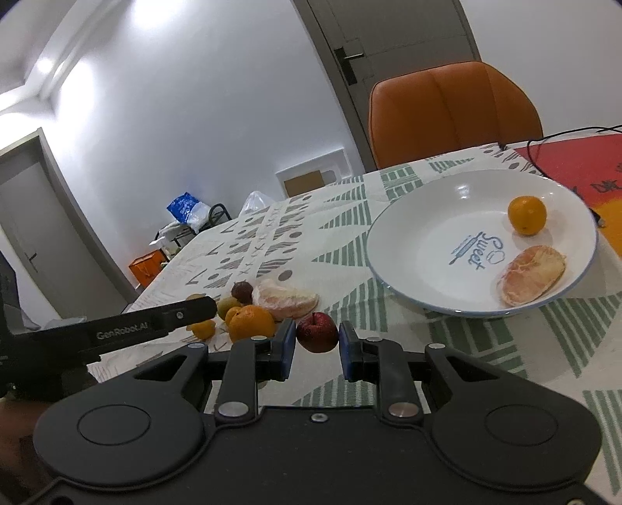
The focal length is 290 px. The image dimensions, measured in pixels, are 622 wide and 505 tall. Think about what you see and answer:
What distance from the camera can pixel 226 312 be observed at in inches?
11.35

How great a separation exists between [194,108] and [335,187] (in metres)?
1.594

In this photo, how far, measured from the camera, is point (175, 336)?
0.315m

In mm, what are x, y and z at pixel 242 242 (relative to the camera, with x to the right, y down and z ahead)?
(-128, -24, 472)

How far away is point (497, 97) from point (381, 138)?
13.74 inches

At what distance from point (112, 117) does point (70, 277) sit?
4.579 feet

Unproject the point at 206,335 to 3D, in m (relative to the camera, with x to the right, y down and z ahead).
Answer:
(-0.118, 0.083, 0.280)

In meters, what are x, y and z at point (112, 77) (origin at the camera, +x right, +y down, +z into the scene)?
(-1.550, -1.353, 1.438)

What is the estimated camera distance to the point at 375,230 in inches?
10.37

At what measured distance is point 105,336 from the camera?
0.388 feet

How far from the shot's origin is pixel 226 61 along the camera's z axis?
138.6 centimetres

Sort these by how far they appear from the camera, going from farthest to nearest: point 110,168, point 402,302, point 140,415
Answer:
point 110,168 > point 402,302 > point 140,415

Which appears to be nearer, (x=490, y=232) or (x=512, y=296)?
(x=512, y=296)

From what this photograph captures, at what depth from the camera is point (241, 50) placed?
1343 millimetres

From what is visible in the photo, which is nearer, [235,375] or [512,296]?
[235,375]

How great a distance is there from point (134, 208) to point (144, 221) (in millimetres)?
152

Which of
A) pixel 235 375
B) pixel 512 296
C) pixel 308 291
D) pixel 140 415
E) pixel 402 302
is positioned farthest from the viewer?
pixel 308 291

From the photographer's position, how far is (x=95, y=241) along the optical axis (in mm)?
2075

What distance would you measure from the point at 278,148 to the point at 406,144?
1208 mm

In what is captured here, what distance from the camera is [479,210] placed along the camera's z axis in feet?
0.861

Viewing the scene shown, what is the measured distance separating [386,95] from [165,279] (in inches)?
25.72

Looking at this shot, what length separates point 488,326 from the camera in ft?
0.568

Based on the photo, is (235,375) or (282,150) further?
(282,150)
